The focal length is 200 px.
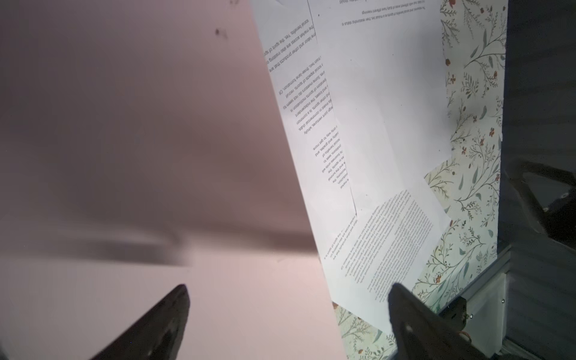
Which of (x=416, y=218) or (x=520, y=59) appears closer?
(x=416, y=218)

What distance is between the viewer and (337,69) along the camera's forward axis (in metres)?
0.215

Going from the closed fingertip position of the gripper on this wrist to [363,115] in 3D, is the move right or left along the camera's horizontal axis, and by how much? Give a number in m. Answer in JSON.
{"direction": "right", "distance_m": 0.089}

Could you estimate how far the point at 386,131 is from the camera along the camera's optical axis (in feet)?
0.847

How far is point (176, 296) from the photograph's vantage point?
8.4 centimetres

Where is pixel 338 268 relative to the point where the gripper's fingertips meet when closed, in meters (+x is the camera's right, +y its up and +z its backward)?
(0.065, -0.054, -0.162)

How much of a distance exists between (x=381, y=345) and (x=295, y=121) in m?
0.349

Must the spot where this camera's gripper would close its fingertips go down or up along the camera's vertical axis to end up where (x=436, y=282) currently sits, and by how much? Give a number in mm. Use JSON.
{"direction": "down", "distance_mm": 122}

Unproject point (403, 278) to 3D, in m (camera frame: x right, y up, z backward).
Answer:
(0.180, -0.144, -0.318)

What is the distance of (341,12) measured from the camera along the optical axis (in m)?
0.209

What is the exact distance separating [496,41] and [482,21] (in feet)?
0.179

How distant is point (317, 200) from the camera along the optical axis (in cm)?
22.7

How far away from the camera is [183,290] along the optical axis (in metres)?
0.089

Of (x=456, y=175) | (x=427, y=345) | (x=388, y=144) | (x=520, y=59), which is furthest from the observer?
(x=520, y=59)

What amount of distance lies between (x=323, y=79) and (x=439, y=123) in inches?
8.43

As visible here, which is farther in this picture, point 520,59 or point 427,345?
point 520,59

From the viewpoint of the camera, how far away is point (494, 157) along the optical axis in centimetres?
39.3

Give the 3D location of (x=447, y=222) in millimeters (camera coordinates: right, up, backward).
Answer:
(278, -69, -352)

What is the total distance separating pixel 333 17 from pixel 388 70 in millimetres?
91

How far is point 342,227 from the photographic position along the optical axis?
0.815ft

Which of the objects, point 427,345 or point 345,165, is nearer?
point 427,345

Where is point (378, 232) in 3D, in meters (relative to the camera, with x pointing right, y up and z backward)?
(0.125, -0.068, -0.279)

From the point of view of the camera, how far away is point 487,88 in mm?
349

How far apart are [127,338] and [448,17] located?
1.433 ft

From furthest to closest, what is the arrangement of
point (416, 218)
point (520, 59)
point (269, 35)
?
point (520, 59), point (416, 218), point (269, 35)

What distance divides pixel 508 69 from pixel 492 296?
18.66 inches

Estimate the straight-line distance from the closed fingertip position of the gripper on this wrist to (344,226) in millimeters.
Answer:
170
